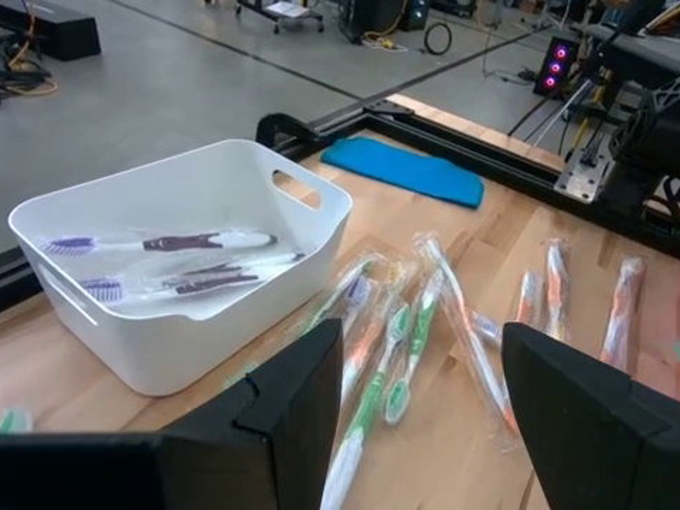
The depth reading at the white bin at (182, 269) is 36.4 cm.
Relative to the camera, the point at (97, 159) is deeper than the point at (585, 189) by 151.4 cm.
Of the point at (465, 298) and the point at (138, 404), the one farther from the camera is the point at (465, 298).
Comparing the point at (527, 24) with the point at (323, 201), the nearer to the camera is the point at (323, 201).
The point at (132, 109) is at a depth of 247.8 cm.
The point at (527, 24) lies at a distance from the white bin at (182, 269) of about 577.4 cm.
